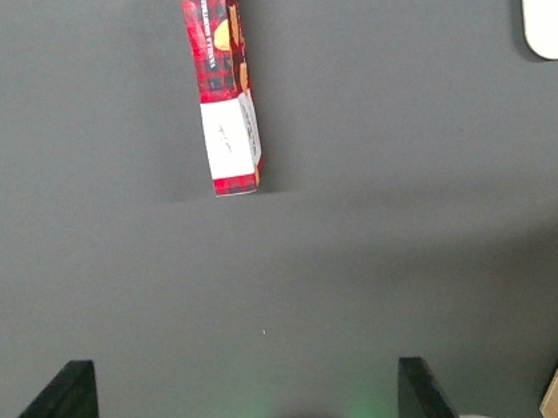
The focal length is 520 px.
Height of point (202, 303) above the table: 0.000 m
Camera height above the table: 0.585 m
